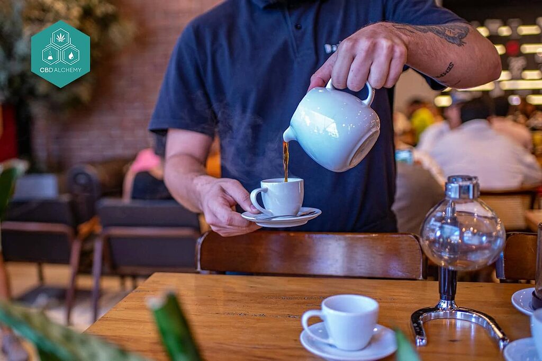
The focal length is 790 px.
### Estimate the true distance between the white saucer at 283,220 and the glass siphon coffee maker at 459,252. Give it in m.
The vector from the white saucer at 283,220 to the glass siphon coffee maker at 459,252 has a length of 0.3 metres.

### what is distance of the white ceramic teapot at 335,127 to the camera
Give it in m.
Relative to the camera, the white ceramic teapot at 335,127 sits at a depth of 1.3 metres.

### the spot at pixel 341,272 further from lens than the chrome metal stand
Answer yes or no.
yes

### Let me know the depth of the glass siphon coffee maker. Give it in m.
The glass siphon coffee maker has a depth from the camera of 1.2 metres.

